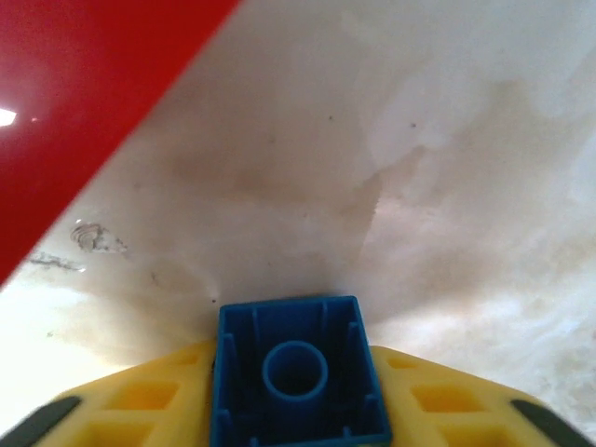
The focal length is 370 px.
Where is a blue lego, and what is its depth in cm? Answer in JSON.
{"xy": [296, 384], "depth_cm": 8.5}
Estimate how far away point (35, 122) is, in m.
0.050
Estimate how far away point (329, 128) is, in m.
0.060
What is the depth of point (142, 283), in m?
0.074
